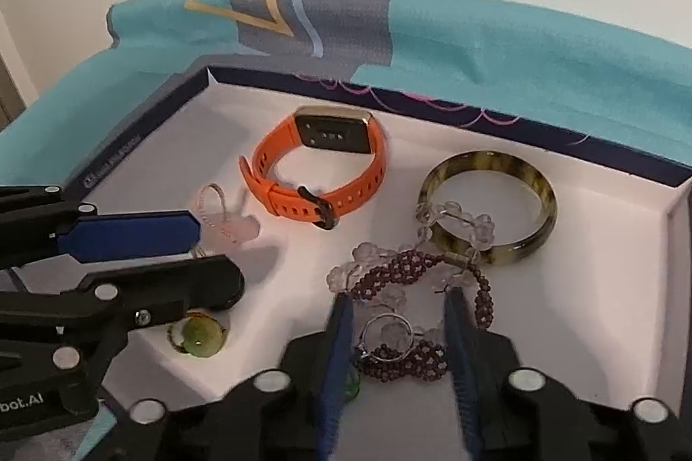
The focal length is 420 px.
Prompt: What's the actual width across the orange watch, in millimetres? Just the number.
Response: 67

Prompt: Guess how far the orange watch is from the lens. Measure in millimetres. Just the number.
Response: 206

